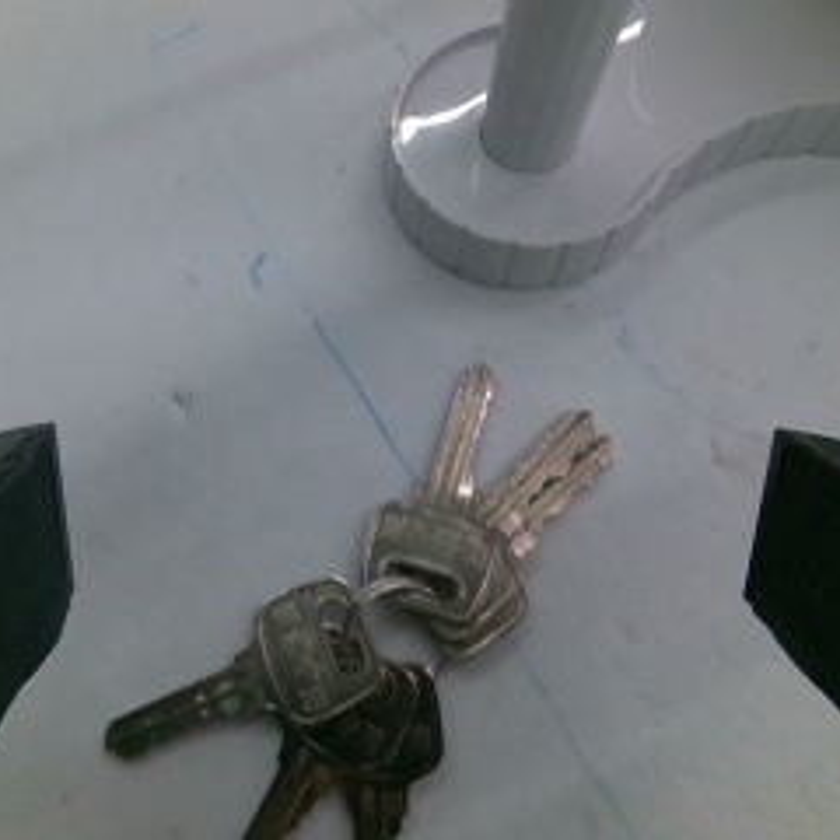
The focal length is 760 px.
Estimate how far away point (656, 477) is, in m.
0.145
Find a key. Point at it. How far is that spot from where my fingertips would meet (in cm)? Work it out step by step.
Where the fingertips would meet: at (401, 462), depth: about 11.2 cm
Key: at (302, 673), depth: about 13.4 cm
Forward = object depth - fingertip depth = 13.4 - 11.2 = 2.2 cm
Right of the fingertips: about -1.5 cm
Down from the fingertips: about 3.9 cm
Straight-line distance = sqrt(forward^2 + right^2 + down^2) = sqrt(2.2^2 + (-1.5)^2 + 3.9^2) = 4.7 cm
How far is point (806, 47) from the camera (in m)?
0.160
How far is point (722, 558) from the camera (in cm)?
14.0
